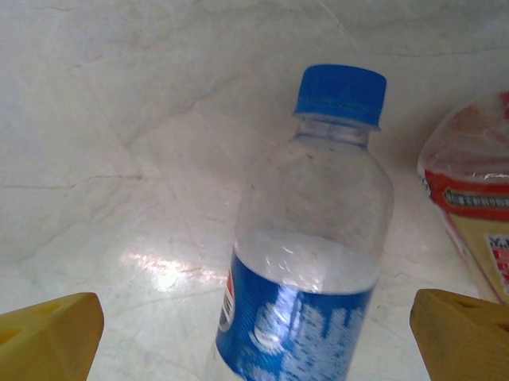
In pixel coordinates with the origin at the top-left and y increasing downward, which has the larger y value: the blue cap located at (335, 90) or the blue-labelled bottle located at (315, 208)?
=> the blue-labelled bottle
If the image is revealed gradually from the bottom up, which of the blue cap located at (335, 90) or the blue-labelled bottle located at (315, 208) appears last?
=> the blue cap
